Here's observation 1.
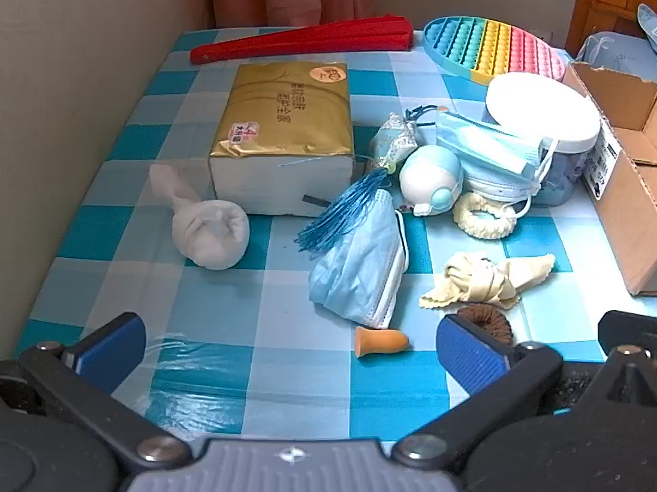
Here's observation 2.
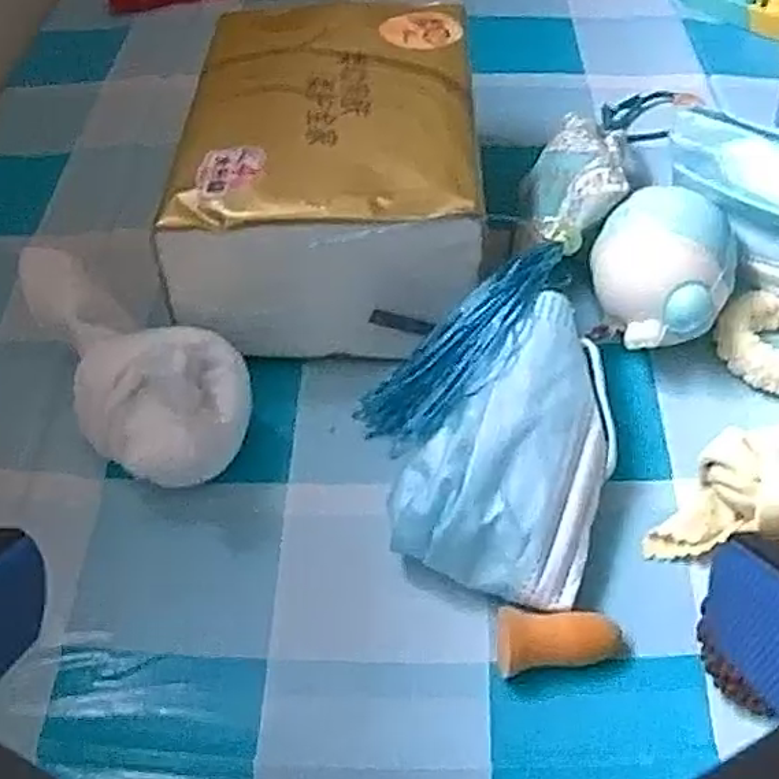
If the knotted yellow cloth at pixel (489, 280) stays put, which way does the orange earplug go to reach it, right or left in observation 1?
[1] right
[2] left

1

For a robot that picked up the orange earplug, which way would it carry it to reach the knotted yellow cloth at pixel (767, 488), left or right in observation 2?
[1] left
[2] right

2

